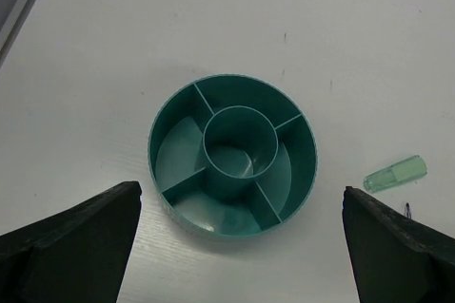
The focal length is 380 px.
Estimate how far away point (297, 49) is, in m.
0.484
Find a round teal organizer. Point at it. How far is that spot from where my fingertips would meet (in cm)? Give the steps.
Where the fingertips would meet: at (238, 193), depth ≈ 14.9 cm
Round teal organizer: at (233, 158), depth ≈ 40.6 cm
Ahead = object depth - fingertip depth = 40.6 - 14.9 = 25.7 cm
Right of the fingertips ≈ -1.6 cm
Down from the fingertips ≈ -1.0 cm
Straight-line distance = sqrt(ahead^2 + right^2 + down^2) = sqrt(25.7^2 + (-1.6)^2 + (-1.0)^2) = 25.8 cm
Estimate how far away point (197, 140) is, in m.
0.408
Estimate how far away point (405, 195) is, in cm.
45.1
